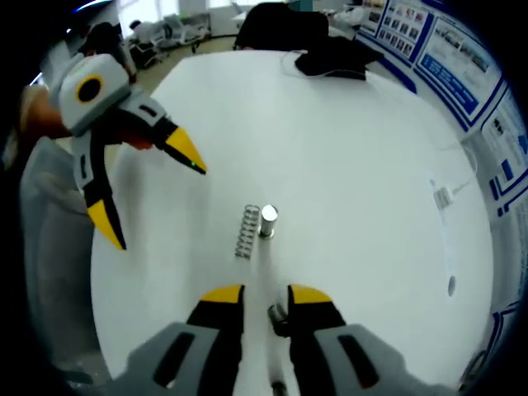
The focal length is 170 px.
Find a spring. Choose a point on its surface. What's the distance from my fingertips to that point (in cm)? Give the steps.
Where the fingertips would meet: at (272, 283), depth ~ 12.5 cm
Spring: at (250, 219), depth ~ 17.7 cm
Forward = object depth - fingertip depth = 17.7 - 12.5 = 5.2 cm
Right of the fingertips ~ -2.1 cm
Down from the fingertips ~ -4.7 cm
Distance = sqrt(forward**2 + right**2 + down**2) = sqrt(5.2**2 + (-2.1)**2 + (-4.7)**2) = 7.3 cm
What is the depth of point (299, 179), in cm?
20.2
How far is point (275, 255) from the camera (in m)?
0.17
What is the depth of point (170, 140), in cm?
12.6
